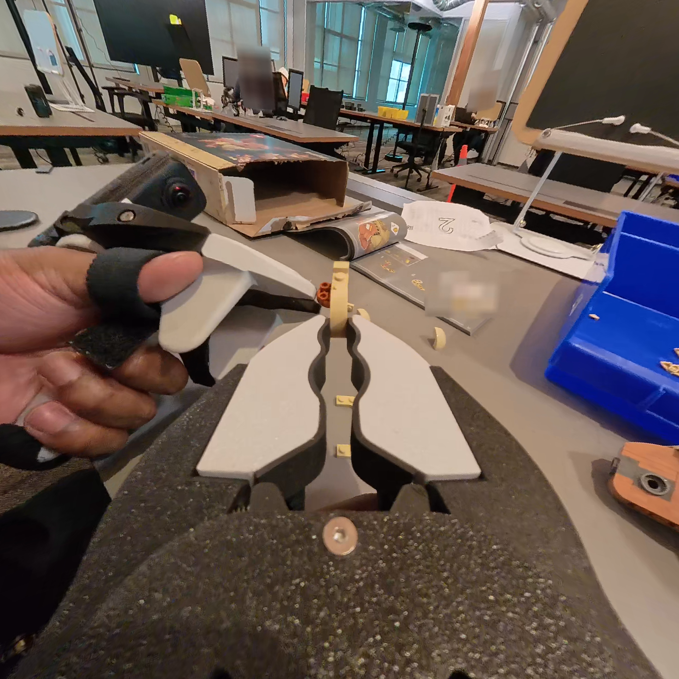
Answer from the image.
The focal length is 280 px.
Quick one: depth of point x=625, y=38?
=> About 40.8 cm from the camera.
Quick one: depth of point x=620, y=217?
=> About 33.8 cm from the camera.
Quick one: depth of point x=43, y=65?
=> About 153.5 cm from the camera.
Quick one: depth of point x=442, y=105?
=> About 369.8 cm from the camera.
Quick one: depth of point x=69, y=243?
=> About 14.2 cm from the camera.
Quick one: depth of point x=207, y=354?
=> About 16.5 cm from the camera.
